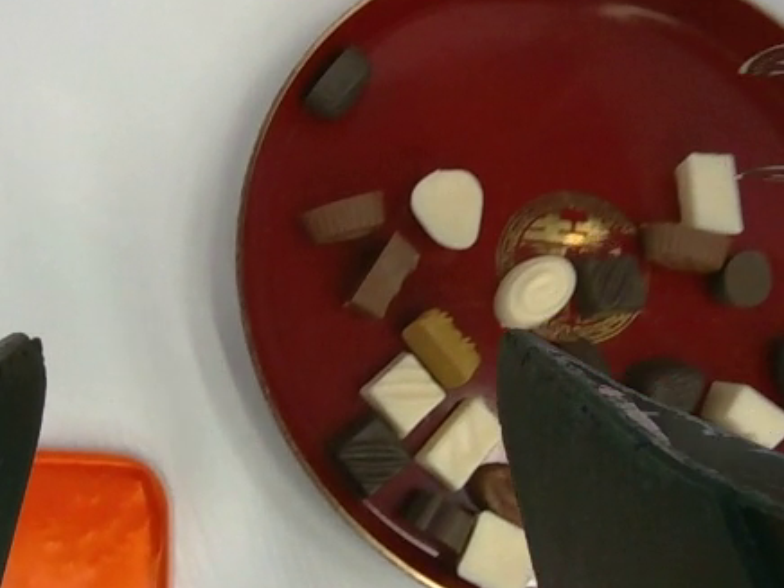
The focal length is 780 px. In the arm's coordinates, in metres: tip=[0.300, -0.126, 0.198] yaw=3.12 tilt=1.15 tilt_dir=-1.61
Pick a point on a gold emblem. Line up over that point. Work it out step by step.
Gold emblem: pixel (570, 223)
Going straight down, the gripper lands at: (263, 403)
Error right in the picture: about 0.139 m
Error up in the picture: about 0.080 m
Picture right, in the arm's axes = (cos(yaw), sin(yaw)) = (cos(3.12), sin(3.12)) = (-1.000, 0.022)
Picture up, in the arm's axes = (-sin(yaw), cos(yaw)) = (-0.022, -1.000)
Move = error right * picture right + error up * picture up = 0.139 * (-1.000, 0.022) + 0.080 * (-0.022, -1.000) = (-0.141, -0.077) m
Target = tip + move = (0.300, -0.126) + (-0.141, -0.077) = (0.159, -0.203) m
Distance to move = sqrt((-0.141)^2 + (-0.077)^2) = 0.161 m
Lined up before the move (within 0.02 m)? 0.161 >= 0.02, so no
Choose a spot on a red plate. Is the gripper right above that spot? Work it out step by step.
Red plate: pixel (554, 53)
Going straight down, the gripper lands at: (263, 403)
Error right in the picture: about 0.140 m
Error up in the picture: about 0.165 m
Picture right, in the arm's axes = (cos(yaw), sin(yaw)) = (cos(3.12), sin(3.12)) = (-1.000, 0.022)
Picture up, in the arm's axes = (-sin(yaw), cos(yaw)) = (-0.022, -1.000)
Move = error right * picture right + error up * picture up = 0.140 * (-1.000, 0.022) + 0.165 * (-0.022, -1.000) = (-0.144, -0.162) m
Target = tip + move = (0.300, -0.126) + (-0.144, -0.162) = (0.156, -0.288) m
Distance to move = sqrt((-0.144)^2 + (-0.162)^2) = 0.217 m
Lined up (within 0.02 m)? 0.217 >= 0.02, so no
